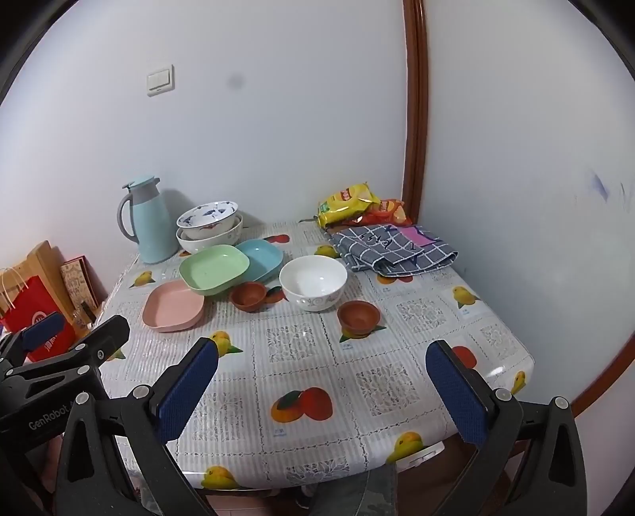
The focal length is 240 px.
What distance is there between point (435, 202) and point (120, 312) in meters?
0.955

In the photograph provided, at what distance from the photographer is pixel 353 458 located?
0.754 feet

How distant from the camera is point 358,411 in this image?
284mm

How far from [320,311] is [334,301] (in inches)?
1.60

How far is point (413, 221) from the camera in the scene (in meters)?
0.855

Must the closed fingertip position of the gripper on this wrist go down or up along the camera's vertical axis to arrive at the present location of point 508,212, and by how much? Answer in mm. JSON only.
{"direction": "up", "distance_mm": 175}

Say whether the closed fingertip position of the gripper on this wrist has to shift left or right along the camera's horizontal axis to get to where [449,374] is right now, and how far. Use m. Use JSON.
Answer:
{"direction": "right", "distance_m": 0.050}

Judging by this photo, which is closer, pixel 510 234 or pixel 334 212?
pixel 510 234

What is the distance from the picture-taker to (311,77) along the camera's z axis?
0.553 meters

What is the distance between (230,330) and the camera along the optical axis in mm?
401

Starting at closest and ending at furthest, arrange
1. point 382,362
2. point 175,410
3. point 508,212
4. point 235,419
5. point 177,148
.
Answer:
1. point 175,410
2. point 235,419
3. point 382,362
4. point 508,212
5. point 177,148

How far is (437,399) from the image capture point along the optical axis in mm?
286

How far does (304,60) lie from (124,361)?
860 millimetres

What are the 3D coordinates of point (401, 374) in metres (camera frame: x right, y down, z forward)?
(0.117, 0.154, 0.328)

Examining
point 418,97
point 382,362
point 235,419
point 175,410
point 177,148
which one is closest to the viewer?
point 175,410

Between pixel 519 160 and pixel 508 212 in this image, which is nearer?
pixel 519 160

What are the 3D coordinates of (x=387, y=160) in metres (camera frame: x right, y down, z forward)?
(0.223, -0.378, 0.762)

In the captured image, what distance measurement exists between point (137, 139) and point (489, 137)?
97.4 cm

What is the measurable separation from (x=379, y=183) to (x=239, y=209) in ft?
1.574

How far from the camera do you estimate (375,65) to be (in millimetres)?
561

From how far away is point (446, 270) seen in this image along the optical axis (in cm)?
53.2

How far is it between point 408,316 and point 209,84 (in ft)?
2.534

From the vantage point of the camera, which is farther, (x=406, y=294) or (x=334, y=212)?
(x=334, y=212)

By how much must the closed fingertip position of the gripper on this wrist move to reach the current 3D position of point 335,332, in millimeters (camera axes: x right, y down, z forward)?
(22, 67, 273)

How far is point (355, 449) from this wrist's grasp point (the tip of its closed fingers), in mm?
217

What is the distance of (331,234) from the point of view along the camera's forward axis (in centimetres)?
66.1

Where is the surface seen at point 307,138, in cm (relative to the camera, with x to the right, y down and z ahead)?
(-4.5, -39.8, 66.1)
